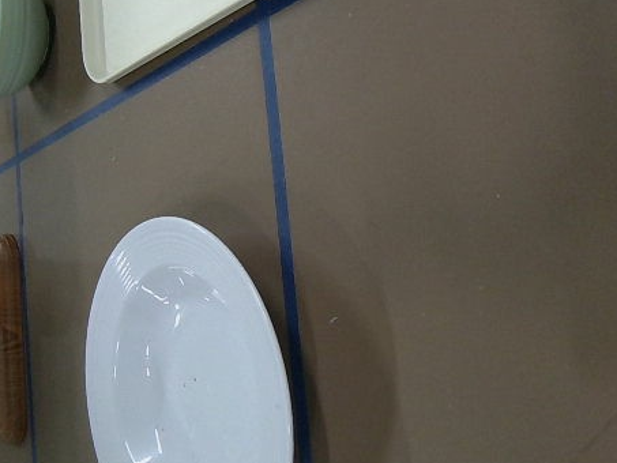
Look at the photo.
What's the distance between pixel [365, 97] and pixel [135, 187]?
[a] 231 mm
[b] 372 mm
Answer: a
I want to know how far pixel [191, 347] is from pixel [342, 32].
[a] 719 mm
[b] 398 mm
[c] 221 mm
Answer: c
Tell me: pixel [564, 34] or pixel [365, 97], which is nearer the camera?
[a] pixel [564, 34]
[b] pixel [365, 97]
Answer: a
